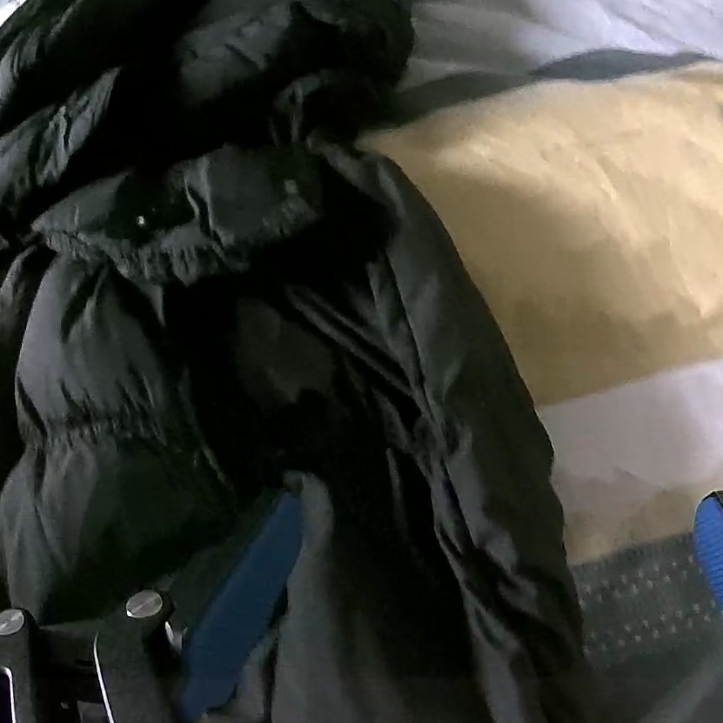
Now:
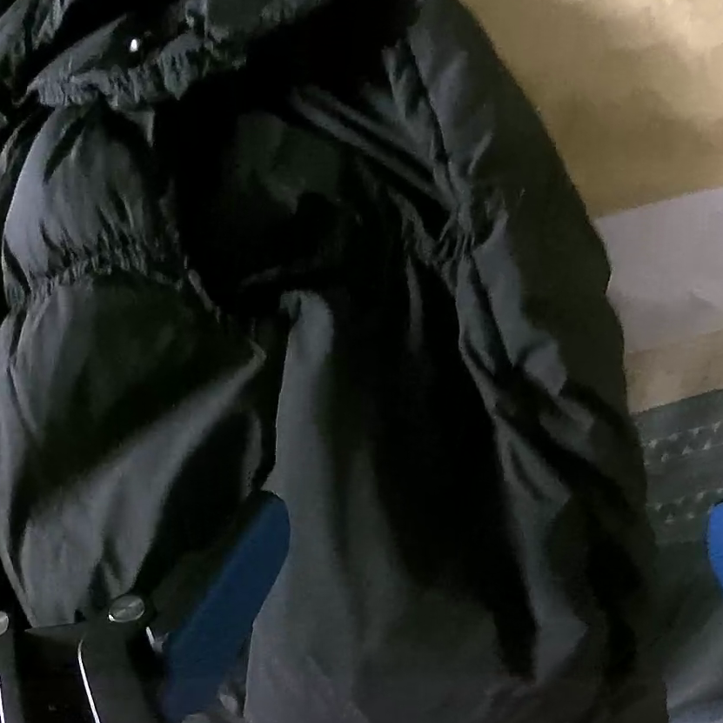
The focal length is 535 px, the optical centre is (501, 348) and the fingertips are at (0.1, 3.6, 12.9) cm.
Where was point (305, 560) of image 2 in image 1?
[318, 689]
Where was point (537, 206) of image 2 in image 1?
[495, 420]
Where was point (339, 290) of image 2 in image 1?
[335, 472]
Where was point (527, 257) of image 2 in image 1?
[487, 461]
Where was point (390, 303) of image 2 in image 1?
[378, 489]
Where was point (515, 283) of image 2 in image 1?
[478, 490]
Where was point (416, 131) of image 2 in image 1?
[396, 348]
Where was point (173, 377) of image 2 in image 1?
[194, 534]
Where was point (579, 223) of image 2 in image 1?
[527, 417]
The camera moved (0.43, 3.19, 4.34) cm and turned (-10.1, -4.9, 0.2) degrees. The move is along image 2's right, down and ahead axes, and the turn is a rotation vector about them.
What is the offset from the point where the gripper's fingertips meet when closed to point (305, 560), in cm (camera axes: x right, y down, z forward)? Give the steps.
Match in image 1: (318, 689)
Lens distortion: too large to triangulate
Depth by eye ≈ 13.2 cm
Right of the camera ≈ -5.4 cm
Down from the camera ≈ 5.8 cm
Offset = (right, down, depth) - fingertips = (-5.4, 5.8, 13.2) - (0.1, 3.6, 12.9) = (-5.5, 2.2, 0.3) cm
Would the fingertips close on that exact spot? no
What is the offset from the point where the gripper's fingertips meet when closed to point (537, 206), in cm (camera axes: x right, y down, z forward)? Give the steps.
Match in image 1: (495, 420)
Lens distortion: small
With the camera's turn undone = (495, 420) rotated by (10.1, 4.9, -0.2) degrees = (541, 325)
Disparity in y = 325 - 206 = 119 px
Pixels from centre = 325 - 348 = -23 px
Depth = (focal length · move down - pixels from centre · move ahead) / disparity = (535 · 3.19 - (-23) · 4.34) / 119 = (1706.65 - (-99.82)) / 119 = 1806.47 / 119 = 15.2 cm
Right of the camera = (x - centre x) · depth / focal length = (537 - 501) · 15.2 / 535 = 1.0 cm
Down from the camera = (y - centre y) · depth / focal length = (206 - 348) · 15.2 / 535 = -4.0 cm
Offset = (right, down, depth) - fingertips = (1.0, -4.0, 15.2) - (0.1, 3.6, 12.9) = (0.9, -7.6, 2.3) cm
Would the fingertips close on that exact spot? no
